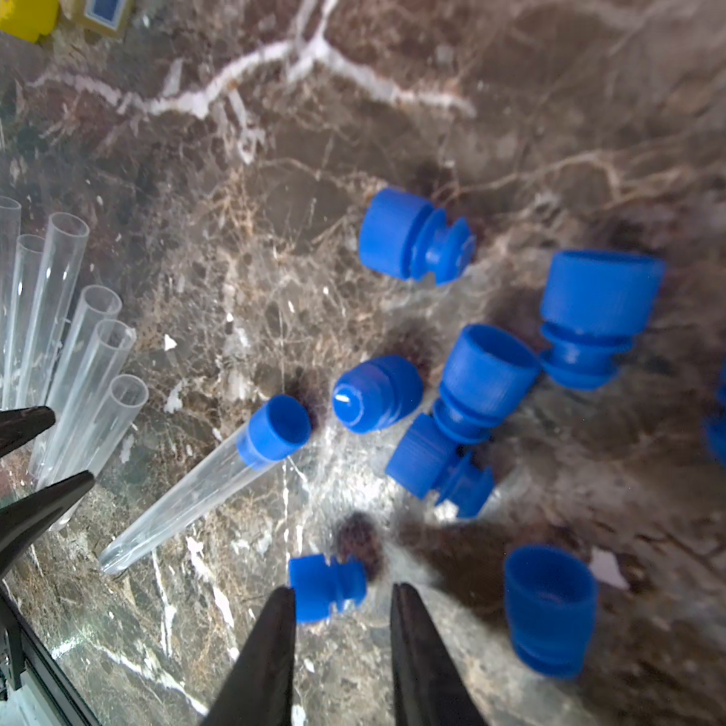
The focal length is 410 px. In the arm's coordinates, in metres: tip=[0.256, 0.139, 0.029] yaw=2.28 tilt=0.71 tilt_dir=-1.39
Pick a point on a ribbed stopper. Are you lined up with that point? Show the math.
Ribbed stopper: at (327, 587)
Going straight down, the gripper lands at: (383, 564)
Gap right in the picture ≈ -0.010 m
Gap up in the picture ≈ -0.004 m
Picture right, in the arm's axes = (cos(yaw), sin(yaw)) = (cos(2.28), sin(2.28)) = (-0.651, 0.759)
Picture up, in the arm's axes = (-sin(yaw), cos(yaw)) = (-0.759, -0.651)
Move = gap right × picture right + gap up × picture up = -0.010 × (-0.651, 0.759) + (-0.004) × (-0.759, -0.651) = (0.010, -0.005) m
New position = tip + move = (0.256, 0.139) + (0.010, -0.005) = (0.266, 0.134) m
Distance to move = √(0.010² + (-0.005)²) = 0.011 m
Lined up (within 0.02 m)? 0.011 < 0.02, so yes
